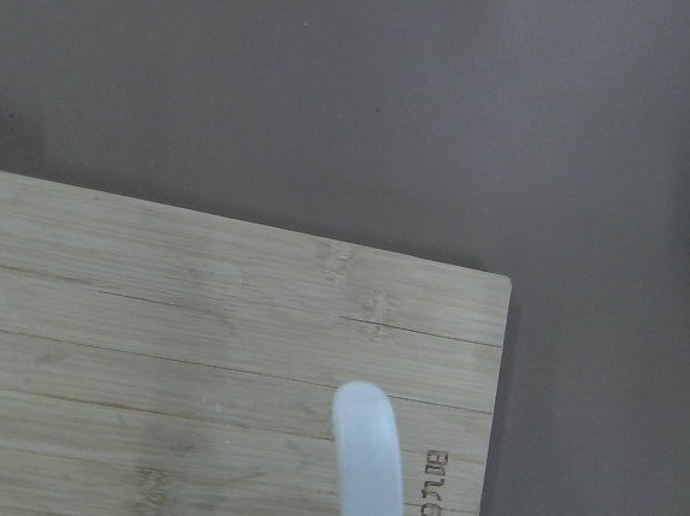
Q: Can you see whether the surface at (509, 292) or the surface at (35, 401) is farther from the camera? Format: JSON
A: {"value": "surface at (509, 292)"}
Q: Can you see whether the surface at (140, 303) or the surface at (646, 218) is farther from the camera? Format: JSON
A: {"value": "surface at (646, 218)"}
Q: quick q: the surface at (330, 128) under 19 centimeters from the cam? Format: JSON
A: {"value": false}
